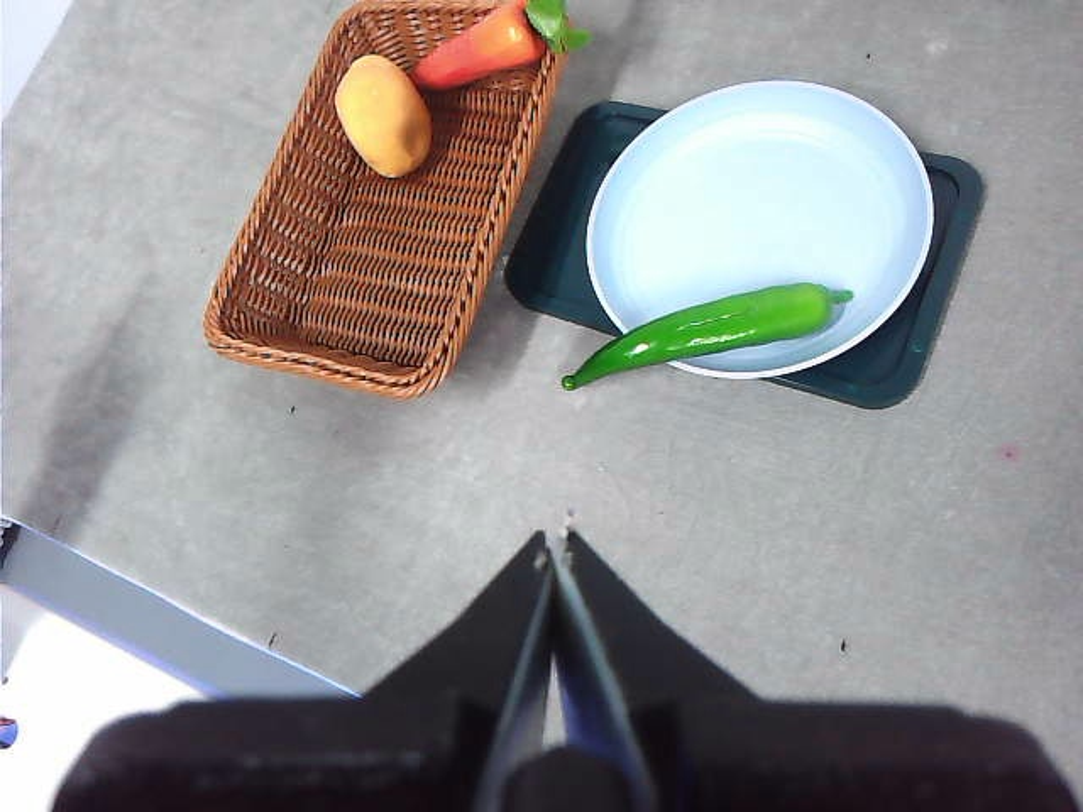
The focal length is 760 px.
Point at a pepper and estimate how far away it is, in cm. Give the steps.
Position in the image: (711, 332)
Edge pixels: (590, 357), (852, 296)
Size in the image = √((852 − 590)² + (357 − 296)²) = 269 px
Physical size ≈ 15.3 cm
Distance from the camera = focal length × physical size / size in the image = 760 × 15.3 / 269 = 43.2 cm
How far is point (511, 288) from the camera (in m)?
0.519
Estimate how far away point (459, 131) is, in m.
0.560
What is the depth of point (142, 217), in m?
0.654
